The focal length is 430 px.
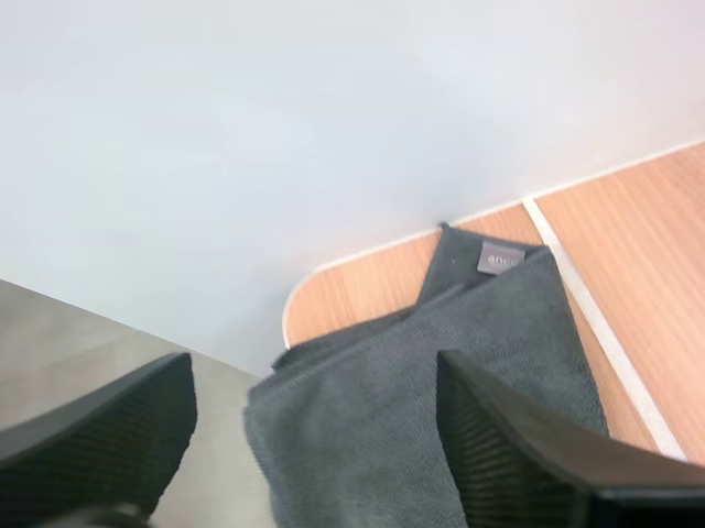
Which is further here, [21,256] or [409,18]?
[21,256]

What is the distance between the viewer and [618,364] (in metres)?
0.30

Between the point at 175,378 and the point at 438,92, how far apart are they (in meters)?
0.17

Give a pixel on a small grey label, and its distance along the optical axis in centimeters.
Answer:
[502,260], 35.6 centimeters

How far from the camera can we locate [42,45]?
0.14m

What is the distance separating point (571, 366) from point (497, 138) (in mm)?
165

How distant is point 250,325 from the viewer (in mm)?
406

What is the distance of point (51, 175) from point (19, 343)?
1415 mm

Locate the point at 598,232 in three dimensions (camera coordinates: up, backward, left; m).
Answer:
(0.021, -0.351, -0.198)

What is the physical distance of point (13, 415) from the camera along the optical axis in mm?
1177

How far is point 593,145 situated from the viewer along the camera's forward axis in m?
0.29

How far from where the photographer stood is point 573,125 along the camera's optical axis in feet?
0.88

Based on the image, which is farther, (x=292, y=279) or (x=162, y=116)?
(x=292, y=279)

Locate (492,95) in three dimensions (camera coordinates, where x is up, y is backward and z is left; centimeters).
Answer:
(8.5, -22.2, -7.0)

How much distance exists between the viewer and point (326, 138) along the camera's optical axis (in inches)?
8.51

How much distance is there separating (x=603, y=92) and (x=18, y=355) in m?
1.56

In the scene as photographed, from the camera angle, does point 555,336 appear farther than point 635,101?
Yes

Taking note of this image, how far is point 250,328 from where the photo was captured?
0.41 meters
